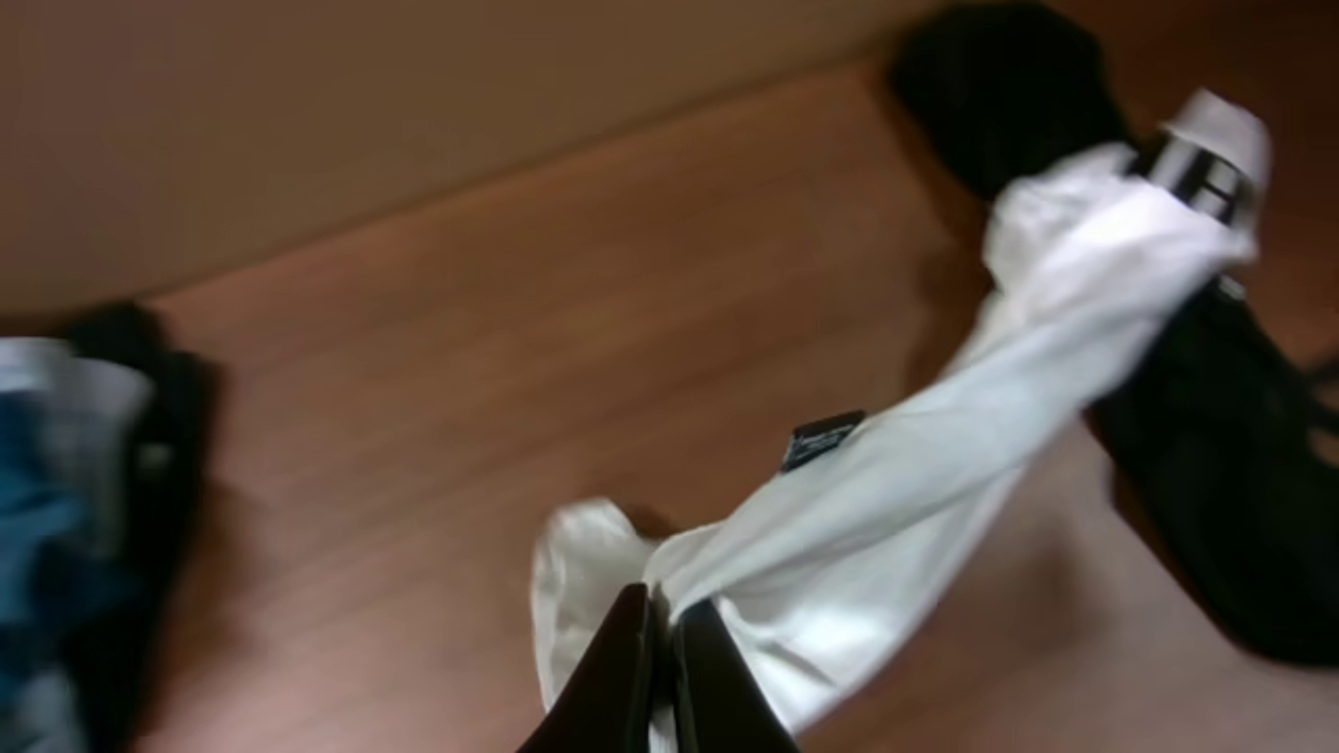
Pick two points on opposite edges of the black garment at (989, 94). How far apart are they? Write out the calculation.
True size ≈ 14.9 cm
Edges: (921, 125), (1100, 47)
Size in pixels = √((1100 - 921)² + (125 - 47)²) = 195 px
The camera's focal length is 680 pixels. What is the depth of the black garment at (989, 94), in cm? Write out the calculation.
Depth = focal length × true size / size in pixels = 680 × 14.9 / 195 = 52.0 cm
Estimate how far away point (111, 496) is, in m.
0.394
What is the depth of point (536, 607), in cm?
40.5
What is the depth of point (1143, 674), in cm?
38.2
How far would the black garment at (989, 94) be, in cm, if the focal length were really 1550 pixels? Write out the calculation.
Depth = focal length × true size / size in pixels = 1550 × 14.9 / 195 = 118.4 cm
